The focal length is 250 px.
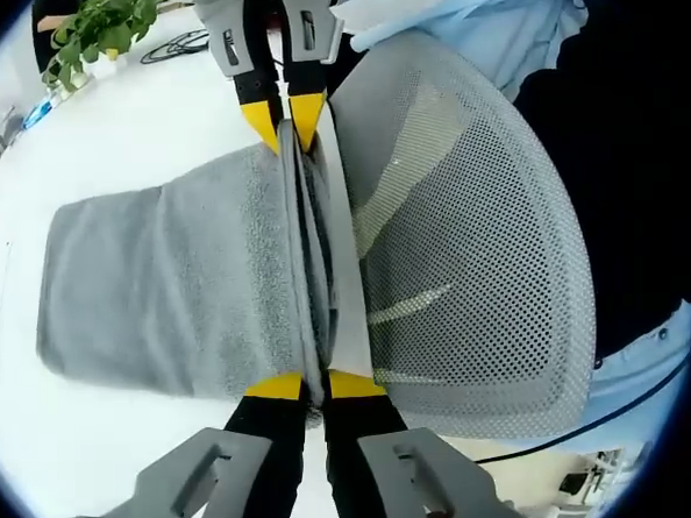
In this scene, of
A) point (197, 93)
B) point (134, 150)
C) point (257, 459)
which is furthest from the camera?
point (197, 93)

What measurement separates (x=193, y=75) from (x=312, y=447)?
58.0 cm

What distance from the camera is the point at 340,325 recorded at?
204mm

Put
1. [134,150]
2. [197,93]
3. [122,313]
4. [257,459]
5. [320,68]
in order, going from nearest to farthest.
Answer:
[257,459] < [320,68] < [122,313] < [134,150] < [197,93]

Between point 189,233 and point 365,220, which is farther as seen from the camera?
point 365,220

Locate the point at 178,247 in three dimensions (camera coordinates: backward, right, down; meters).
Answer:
(-0.168, -0.135, -0.010)

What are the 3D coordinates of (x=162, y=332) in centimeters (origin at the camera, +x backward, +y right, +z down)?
(-14.5, -13.9, 5.6)

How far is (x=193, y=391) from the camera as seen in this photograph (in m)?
0.139

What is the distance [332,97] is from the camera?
316 millimetres

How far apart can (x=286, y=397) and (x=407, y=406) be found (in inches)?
5.68

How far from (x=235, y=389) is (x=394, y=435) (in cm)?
12.5

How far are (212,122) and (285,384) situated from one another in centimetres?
32.4

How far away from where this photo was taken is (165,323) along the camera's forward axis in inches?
5.82

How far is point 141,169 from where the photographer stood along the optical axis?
209 mm

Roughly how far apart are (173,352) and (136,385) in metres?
0.065

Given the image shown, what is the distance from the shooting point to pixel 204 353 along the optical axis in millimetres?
145

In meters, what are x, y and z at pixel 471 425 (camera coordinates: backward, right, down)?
(-0.129, 0.092, 0.117)

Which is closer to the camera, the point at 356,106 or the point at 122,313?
the point at 122,313

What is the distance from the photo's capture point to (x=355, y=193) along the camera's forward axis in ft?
0.867

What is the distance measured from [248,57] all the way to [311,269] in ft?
0.453

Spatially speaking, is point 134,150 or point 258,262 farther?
point 134,150

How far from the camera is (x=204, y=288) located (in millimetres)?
161

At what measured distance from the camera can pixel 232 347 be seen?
0.147 meters
